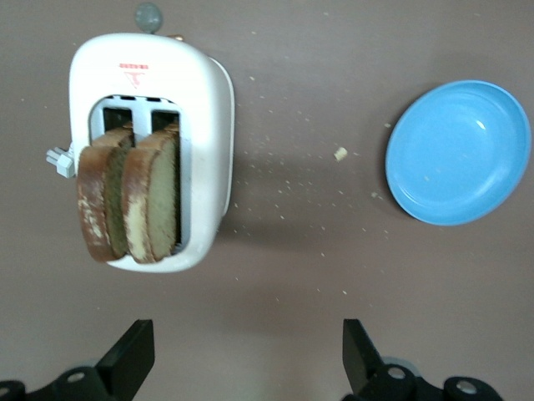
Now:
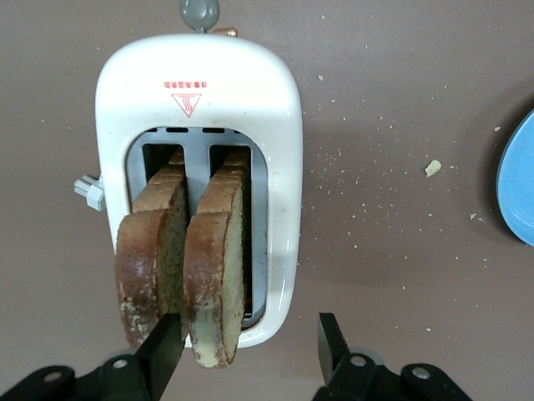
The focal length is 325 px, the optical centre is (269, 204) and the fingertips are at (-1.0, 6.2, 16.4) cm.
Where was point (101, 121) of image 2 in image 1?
[72, 91]
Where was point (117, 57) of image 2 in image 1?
[86, 46]
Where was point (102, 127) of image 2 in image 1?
[73, 95]
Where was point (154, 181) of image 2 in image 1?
[110, 132]
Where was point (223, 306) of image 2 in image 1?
[149, 208]
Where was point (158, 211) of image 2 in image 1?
[109, 147]
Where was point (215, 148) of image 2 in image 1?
[156, 115]
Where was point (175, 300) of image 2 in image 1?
[118, 213]
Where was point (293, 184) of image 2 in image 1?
[210, 140]
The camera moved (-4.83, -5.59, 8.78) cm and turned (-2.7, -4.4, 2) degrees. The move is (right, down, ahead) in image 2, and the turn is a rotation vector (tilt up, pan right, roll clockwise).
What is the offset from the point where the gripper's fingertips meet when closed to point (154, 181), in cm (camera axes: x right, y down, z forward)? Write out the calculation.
In image 1: (110, 132)
Lens distortion: small
Without the rotation = (110, 132) rotated by (2.7, 4.4, -2) degrees = (136, 124)
Disparity in y = 124 - 181 = -57 px
Pixels from centre = 124 - 204 = -80 px
Depth = (focal length · move down - pixels from centre · move ahead) / disparity = (325 · (-5.59) - (-80) · 8.78) / (-57) = (-1816.75 - (-702.4)) / (-57) = -1114.35 / (-57) = 19.5 cm
Right of the camera = (x - centre x) · depth / focal length = (154 - 269) · 19.5 / 325 = -6.9 cm
Down from the camera = (y - centre y) · depth / focal length = (181 - 204) · 19.5 / 325 = -1.4 cm
Offset = (right, down, depth) - fingertips = (-6.9, -1.4, 19.5) - (-1.0, 6.2, 16.4) = (-5.9, -7.6, 3.1) cm
Would closing now pinch that exact spot? no
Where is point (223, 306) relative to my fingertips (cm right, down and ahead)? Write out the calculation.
In image 1: (149, 208)
Lens distortion: small
Without the rotation = (149, 208) rotated by (2.7, 4.4, -2) degrees = (177, 196)
Disparity in y = 196 - 306 = -110 px
Pixels from centre = 196 - 204 = -8 px
Depth = (focal length · move down - pixels from centre · move ahead) / disparity = (325 · (-5.59) - (-8) · 8.78) / (-110) = (-1816.75 - (-70.24)) / (-110) = -1746.51 / (-110) = 15.9 cm
Right of the camera = (x - centre x) · depth / focal length = (223 - 269) · 15.9 / 325 = -2.3 cm
Down from the camera = (y - centre y) · depth / focal length = (306 - 204) · 15.9 / 325 = 5.0 cm
Offset = (right, down, depth) - fingertips = (-2.3, 5.0, 15.9) - (-1.0, 6.2, 16.4) = (-1.3, -1.2, -0.5) cm
Would closing now pinch that exact spot? maybe
